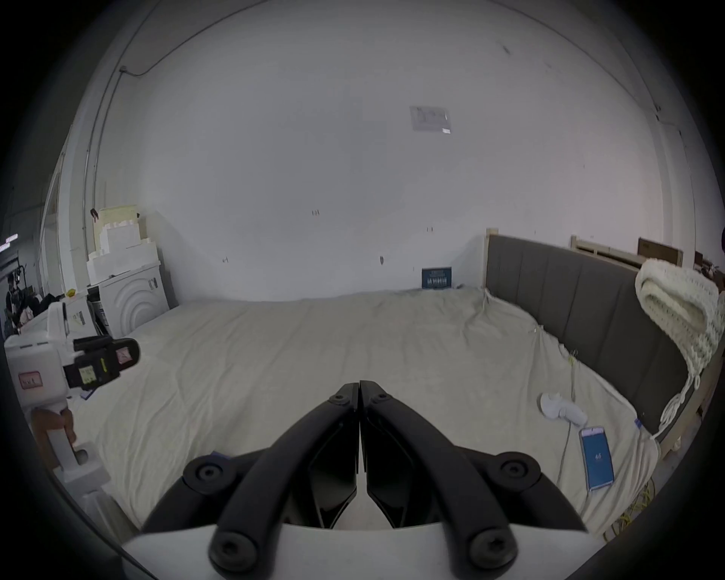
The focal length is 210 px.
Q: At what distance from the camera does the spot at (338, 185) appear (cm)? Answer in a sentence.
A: Measured from the camera, the spot at (338, 185) is 104.6 centimeters away.
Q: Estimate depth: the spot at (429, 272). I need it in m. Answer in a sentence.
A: Looking through the camera, the spot at (429, 272) is about 1.171 meters away.
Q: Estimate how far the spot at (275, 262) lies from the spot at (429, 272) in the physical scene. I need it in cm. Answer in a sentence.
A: The direct distance between the spot at (429, 272) and the spot at (275, 262) works out to 89.0 centimeters.
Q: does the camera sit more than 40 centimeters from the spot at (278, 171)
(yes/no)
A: Yes.
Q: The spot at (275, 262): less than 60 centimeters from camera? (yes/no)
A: No.
